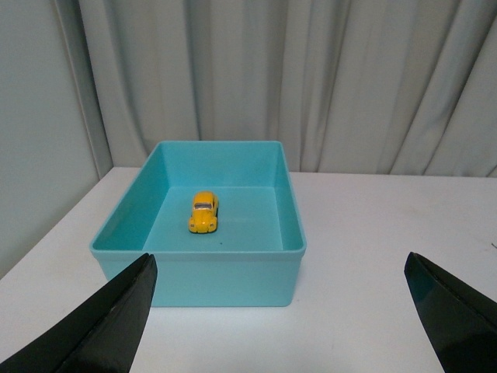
How far is the toy at 203,221 laterally from where the fingertips are? No need to be exact. Answer in a sentence.
Answer:
Measured left/right from the fingertips, the toy at 203,221 sits 8 centimetres to the left.
Suppose you drive the end effector forward by 20 centimetres. Would you still come up short of the toy at 203,221?
Answer:
yes
